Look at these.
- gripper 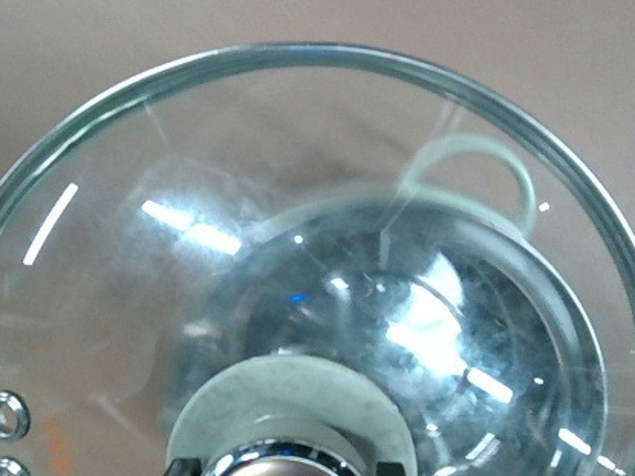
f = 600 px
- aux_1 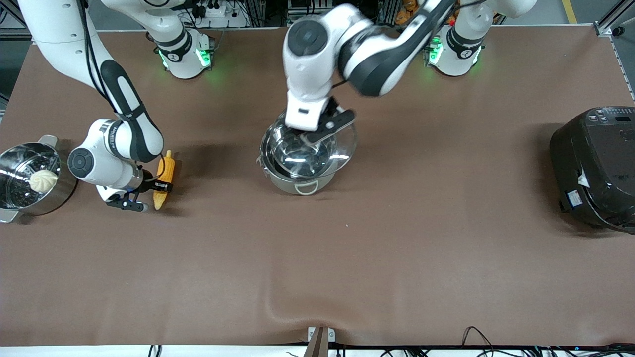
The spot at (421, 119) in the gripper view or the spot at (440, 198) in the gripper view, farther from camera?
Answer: spot at (421, 119) in the gripper view
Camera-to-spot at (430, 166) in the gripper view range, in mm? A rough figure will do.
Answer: 397
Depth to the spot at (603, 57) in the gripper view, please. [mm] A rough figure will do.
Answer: 409
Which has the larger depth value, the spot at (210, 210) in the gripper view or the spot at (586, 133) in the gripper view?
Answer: spot at (586, 133) in the gripper view
